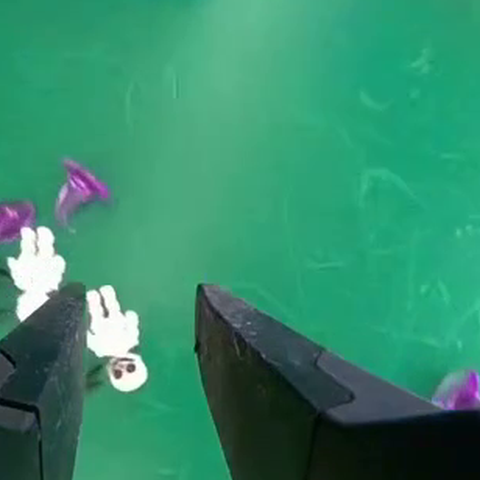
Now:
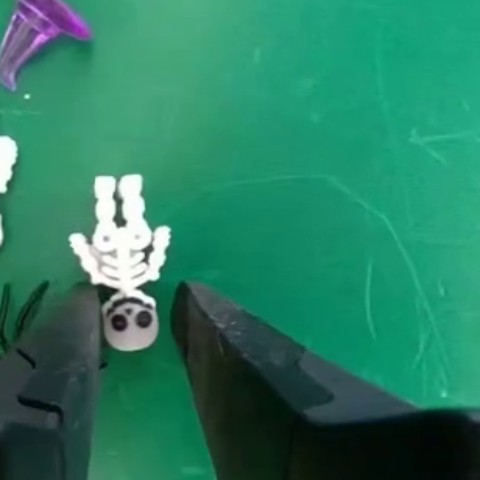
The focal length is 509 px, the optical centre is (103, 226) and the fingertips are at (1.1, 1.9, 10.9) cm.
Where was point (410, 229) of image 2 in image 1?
[305, 320]
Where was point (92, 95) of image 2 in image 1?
[113, 233]
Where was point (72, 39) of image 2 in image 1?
[101, 199]
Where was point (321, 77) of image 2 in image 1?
[252, 227]
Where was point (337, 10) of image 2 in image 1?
[264, 187]
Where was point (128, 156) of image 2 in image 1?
[131, 270]
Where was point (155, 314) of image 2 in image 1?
[141, 363]
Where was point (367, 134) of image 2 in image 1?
[279, 262]
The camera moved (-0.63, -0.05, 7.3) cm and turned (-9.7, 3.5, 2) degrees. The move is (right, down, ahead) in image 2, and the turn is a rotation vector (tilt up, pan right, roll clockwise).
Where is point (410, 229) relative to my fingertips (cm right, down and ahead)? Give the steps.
Same point in image 1: (305, 320)
Lens distortion: small
With the camera's turn undone = (305, 320) rotated by (9.7, -3.5, -2) degrees = (269, 225)
Disparity in x = 269 - 410 = -141 px
Pixels from centre = 269 - 103 = 166 px
Depth = (focal length × move right - pixels from centre × move ahead) / disparity = (509 × (-0.63) - 166 × 7.3) / (-141) = (-320.67 - 1211.8) / (-141) = -1532.47 / (-141) = 10.9 cm
Right of the camera = (x - centre x) × depth / focal length = (410 - 103) × 10.9 / 509 = 6.6 cm
Down from the camera = (y - centre y) × depth / focal length = (229 - 226) × 10.9 / 509 = 0.1 cm
Offset = (right, down, depth) - fingertips = (6.6, 0.1, 10.9) - (1.1, 1.9, 10.9) = (5.5, -1.8, 0.0) cm
Between the fingers? no
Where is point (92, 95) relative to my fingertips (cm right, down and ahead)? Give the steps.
Same point in image 1: (113, 233)
Lens distortion: small
With the camera's turn undone = (113, 233) rotated by (9.7, -3.5, -2) degrees = (80, 146)
Disparity in y = 146 - 95 = 51 px
Pixels from centre = 146 - 226 = -80 px
Depth = (focal length × move down - pixels from centre × move ahead) / disparity = (509 × (-0.05) - (-80) × 7.3) / 51 = (-25.45 - (-584)) / 51 = 558.55 / 51 = 11.0 cm
Right of the camera = (x - centre x) × depth / focal length = (92 - 103) × 11.0 / 509 = -0.2 cm
Down from the camera = (y - centre y) × depth / focal length = (95 - 226) × 11.0 / 509 = -2.8 cm
Offset = (right, down, depth) - fingertips = (-0.2, -2.8, 11.0) - (1.1, 1.9, 10.9) = (-1.3, -4.7, 0.1) cm
Between the fingers? no
